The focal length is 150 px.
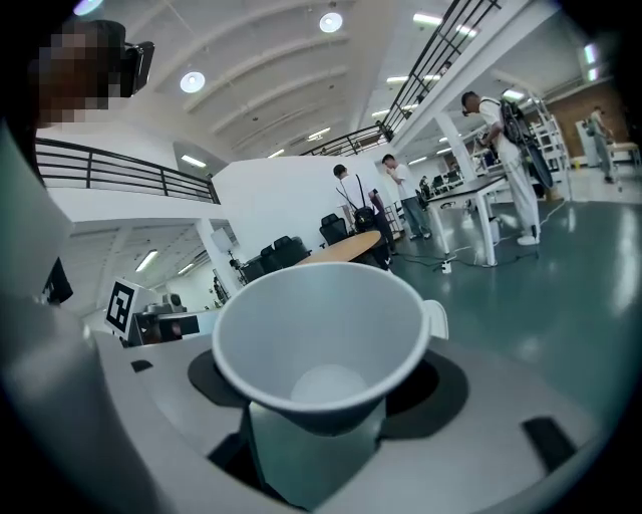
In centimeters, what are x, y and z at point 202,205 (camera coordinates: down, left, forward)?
(-103.1, 252.2, 257.3)

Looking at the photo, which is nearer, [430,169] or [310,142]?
[430,169]

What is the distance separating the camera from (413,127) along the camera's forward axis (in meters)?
2.809

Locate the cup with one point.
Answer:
(321, 332)

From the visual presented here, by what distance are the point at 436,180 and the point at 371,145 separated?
326.0 centimetres

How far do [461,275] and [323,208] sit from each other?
8.824 ft

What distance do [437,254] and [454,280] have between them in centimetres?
68.9

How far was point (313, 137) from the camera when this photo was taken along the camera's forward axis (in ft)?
19.759

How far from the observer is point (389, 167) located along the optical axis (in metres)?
2.332

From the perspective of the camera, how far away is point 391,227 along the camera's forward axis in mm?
3169

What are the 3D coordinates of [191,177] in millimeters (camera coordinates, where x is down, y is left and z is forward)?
(-1787, 3040, 2588)

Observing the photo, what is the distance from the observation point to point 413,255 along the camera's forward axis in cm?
205.4

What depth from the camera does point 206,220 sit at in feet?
8.648

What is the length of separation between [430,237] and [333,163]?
2.499 m

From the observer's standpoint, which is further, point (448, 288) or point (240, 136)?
point (240, 136)

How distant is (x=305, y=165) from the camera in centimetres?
304.8

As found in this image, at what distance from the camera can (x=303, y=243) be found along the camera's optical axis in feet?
10.621

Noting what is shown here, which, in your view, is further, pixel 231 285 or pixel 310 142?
pixel 310 142
